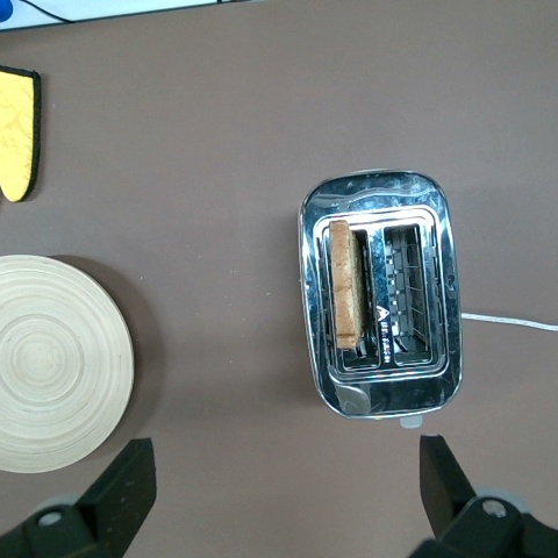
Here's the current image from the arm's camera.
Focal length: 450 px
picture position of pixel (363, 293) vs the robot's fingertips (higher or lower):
higher
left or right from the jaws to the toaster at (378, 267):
right
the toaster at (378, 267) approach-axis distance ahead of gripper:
29 centimetres
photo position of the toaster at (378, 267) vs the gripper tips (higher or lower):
higher
